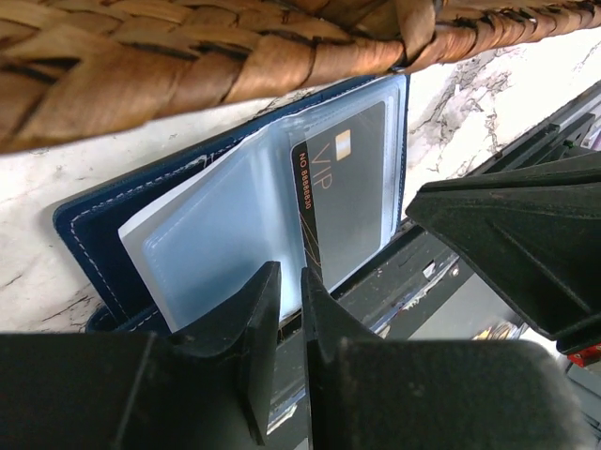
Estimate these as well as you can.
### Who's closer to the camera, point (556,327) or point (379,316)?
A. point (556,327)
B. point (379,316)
A

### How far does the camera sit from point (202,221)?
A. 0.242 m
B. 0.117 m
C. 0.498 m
B

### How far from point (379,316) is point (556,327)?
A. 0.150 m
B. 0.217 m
A

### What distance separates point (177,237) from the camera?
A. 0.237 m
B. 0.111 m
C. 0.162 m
B

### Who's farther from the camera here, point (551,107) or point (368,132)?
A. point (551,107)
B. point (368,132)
A

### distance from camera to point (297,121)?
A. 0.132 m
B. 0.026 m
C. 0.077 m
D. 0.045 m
A

